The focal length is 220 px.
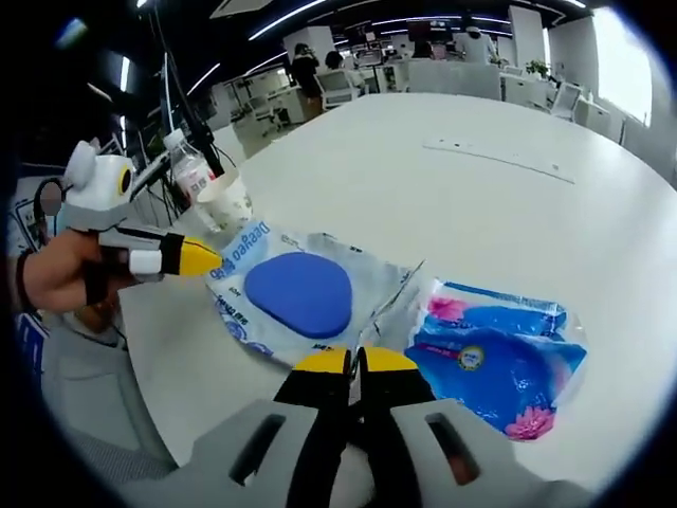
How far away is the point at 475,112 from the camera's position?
0.476 meters

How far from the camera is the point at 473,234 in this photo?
0.200 meters

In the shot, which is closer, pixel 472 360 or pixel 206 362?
pixel 472 360

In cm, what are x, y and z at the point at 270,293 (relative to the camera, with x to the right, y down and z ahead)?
(-7.0, 4.1, 19.0)

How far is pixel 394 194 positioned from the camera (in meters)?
0.272

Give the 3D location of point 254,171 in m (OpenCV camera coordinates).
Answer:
(-0.210, -0.170, 0.453)

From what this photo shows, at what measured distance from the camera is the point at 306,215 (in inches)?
11.13

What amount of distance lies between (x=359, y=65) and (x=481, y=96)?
9.120 ft

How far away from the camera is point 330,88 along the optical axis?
7.401ft

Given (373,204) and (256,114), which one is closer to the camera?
(373,204)

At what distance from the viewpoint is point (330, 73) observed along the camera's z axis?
205.2cm

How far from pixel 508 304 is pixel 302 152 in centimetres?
46.3

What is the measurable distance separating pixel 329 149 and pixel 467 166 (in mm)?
271

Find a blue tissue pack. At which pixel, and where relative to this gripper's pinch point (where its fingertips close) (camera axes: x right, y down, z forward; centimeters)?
(497, 355), offset (8.8, 1.6, -1.6)

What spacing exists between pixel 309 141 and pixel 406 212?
38.0 centimetres

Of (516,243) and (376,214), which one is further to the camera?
(376,214)

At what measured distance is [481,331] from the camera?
12.0 cm

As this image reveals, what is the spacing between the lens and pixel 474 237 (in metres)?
0.197

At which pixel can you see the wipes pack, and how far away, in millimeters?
(302, 291), 187 millimeters
